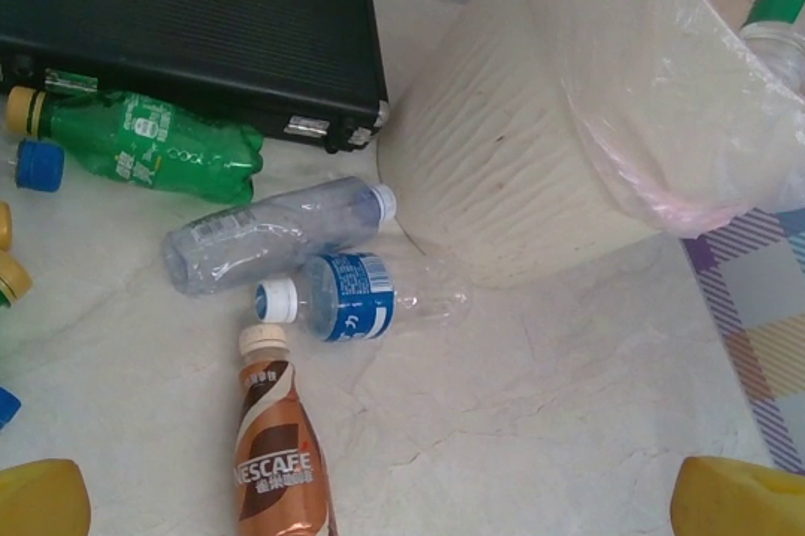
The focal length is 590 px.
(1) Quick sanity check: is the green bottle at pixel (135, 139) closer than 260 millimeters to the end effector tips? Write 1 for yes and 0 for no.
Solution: 0
